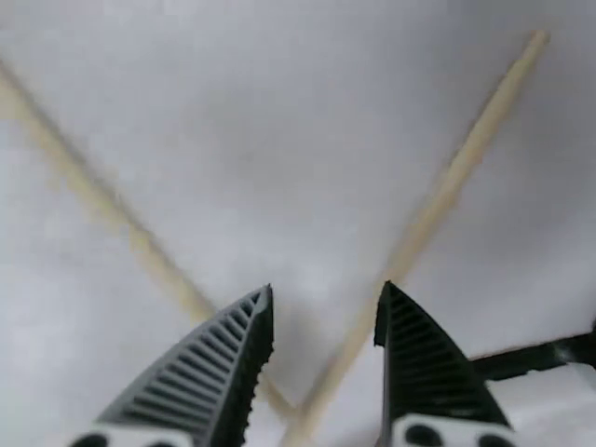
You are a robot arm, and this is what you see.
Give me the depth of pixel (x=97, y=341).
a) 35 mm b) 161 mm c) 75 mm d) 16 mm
b

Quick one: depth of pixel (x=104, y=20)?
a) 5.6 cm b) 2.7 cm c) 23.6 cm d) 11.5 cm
d

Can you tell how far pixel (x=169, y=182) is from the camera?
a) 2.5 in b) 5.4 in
b

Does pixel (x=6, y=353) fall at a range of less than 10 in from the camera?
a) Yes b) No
a

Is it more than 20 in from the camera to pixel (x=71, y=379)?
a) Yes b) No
b

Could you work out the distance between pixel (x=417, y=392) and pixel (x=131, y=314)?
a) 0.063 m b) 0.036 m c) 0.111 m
c

